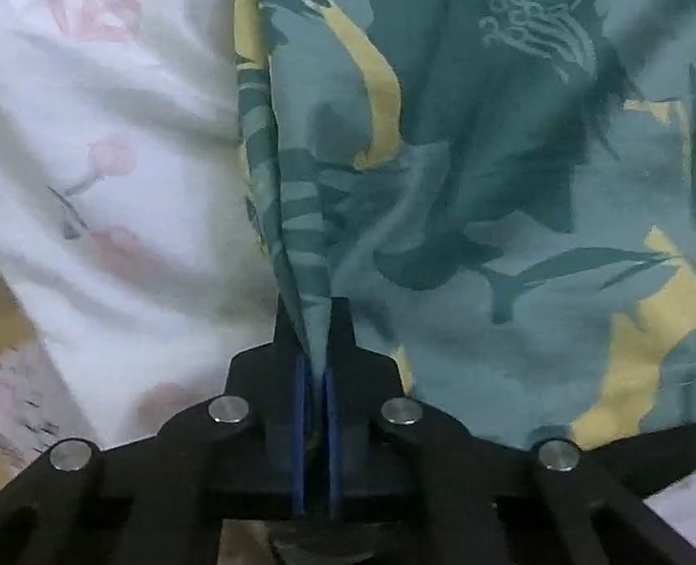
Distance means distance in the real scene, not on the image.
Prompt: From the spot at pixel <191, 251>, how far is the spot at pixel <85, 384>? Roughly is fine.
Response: 4 cm

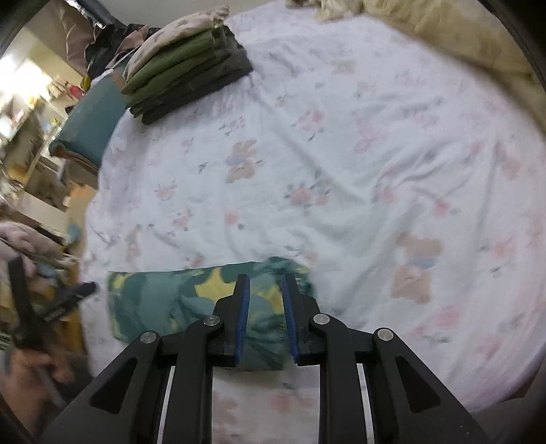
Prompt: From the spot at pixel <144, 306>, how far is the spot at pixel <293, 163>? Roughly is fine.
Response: 25 cm

